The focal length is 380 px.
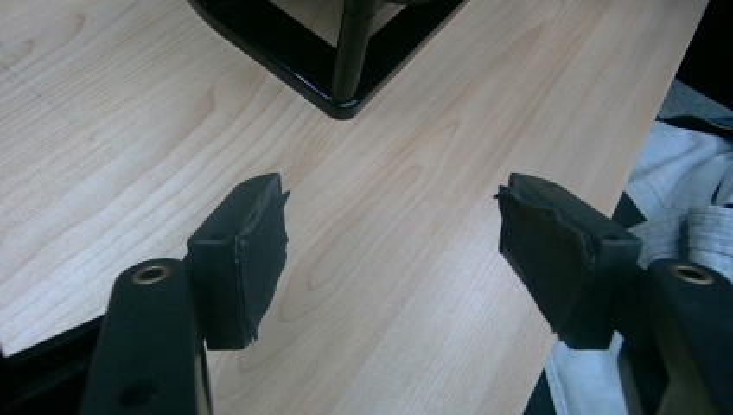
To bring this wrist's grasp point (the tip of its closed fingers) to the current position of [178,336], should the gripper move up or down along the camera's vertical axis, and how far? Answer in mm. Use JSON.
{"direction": "down", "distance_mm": 18}

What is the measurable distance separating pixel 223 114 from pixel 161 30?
78 mm

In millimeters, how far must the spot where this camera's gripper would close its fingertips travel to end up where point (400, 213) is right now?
115

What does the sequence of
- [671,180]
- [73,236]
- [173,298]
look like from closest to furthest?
[173,298] → [73,236] → [671,180]

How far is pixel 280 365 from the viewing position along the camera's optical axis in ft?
0.597

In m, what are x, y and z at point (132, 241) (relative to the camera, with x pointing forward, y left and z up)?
(0.190, 0.120, -0.017)

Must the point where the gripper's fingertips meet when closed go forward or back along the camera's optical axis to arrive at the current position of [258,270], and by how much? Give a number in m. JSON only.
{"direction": "back", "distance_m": 0.028}

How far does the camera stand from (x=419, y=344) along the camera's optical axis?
199mm

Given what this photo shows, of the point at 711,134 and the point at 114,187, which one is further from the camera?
the point at 711,134

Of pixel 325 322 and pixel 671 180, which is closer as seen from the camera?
pixel 325 322

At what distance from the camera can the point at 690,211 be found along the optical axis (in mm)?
304

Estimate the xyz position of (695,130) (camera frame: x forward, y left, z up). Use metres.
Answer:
(0.397, -0.351, 0.083)

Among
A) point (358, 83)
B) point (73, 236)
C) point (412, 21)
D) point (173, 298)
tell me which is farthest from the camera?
point (412, 21)

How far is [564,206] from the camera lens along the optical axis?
3.34 inches

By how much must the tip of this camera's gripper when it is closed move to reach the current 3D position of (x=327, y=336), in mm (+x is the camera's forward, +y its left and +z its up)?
(80, 30, -64)

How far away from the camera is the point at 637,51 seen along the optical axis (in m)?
0.336

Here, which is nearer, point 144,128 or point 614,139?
point 144,128

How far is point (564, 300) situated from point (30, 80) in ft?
0.937

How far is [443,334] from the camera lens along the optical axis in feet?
0.668

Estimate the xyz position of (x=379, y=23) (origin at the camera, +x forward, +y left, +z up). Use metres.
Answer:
(0.274, -0.009, 0.135)

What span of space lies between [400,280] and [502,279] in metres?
0.063

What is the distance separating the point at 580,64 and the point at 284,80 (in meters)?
0.245

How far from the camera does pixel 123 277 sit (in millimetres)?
71

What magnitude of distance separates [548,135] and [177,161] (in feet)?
0.823

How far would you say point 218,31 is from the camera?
25.1cm

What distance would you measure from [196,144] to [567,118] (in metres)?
0.264

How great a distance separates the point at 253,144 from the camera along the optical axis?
0.738 ft
